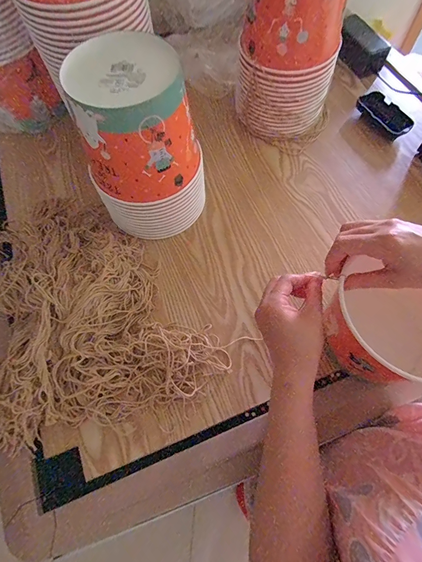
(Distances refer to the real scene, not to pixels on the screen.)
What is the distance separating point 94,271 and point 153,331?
0.382ft

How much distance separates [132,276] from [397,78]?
652 millimetres

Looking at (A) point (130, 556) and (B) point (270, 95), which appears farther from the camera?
(B) point (270, 95)

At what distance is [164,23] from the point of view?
27.80 inches

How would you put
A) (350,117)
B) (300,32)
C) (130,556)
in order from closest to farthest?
(130,556) < (300,32) < (350,117)

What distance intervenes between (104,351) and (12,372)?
0.345 feet

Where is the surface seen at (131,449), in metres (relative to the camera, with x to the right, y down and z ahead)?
(-0.096, 0.204, 0.380)

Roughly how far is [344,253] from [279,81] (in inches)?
13.44

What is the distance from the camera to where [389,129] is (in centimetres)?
56.8

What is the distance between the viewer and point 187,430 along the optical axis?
388 millimetres

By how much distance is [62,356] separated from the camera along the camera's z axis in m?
0.388

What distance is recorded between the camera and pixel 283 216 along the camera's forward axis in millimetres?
515

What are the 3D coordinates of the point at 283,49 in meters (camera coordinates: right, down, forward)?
(0.105, -0.337, 0.456)

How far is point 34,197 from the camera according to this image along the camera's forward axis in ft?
1.785

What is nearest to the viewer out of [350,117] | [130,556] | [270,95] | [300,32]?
[130,556]

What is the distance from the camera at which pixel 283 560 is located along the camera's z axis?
28.4 cm

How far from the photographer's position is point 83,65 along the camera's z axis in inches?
13.51

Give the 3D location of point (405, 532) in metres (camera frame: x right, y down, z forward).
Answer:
(0.144, 0.187, 0.233)

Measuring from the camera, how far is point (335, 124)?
58.4cm

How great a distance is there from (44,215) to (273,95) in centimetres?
42.2

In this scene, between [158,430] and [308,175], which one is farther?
[308,175]

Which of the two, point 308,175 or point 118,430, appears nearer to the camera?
point 118,430

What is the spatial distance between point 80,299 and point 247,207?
0.299 meters
